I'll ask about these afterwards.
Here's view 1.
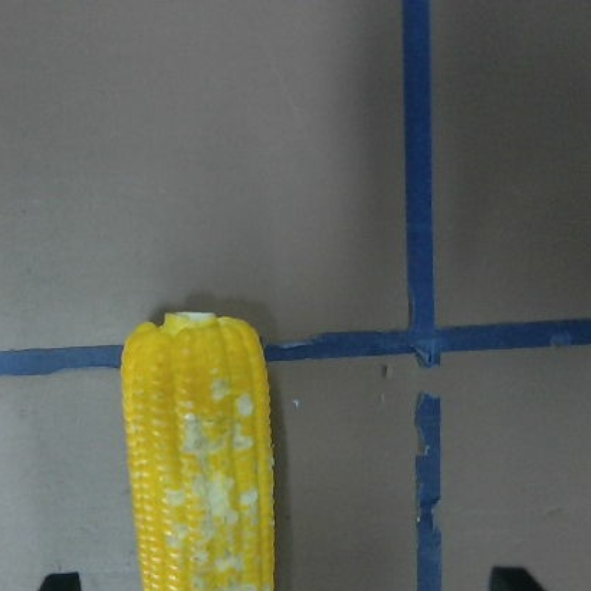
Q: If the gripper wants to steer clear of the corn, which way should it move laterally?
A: Right.
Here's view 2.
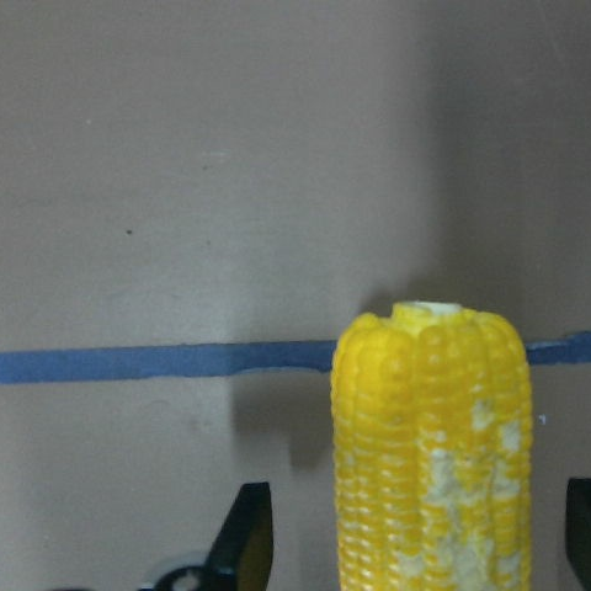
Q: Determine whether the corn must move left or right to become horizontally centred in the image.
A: Left.
